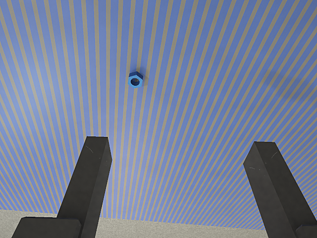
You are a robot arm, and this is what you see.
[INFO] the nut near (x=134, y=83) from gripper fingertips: 0.280 m
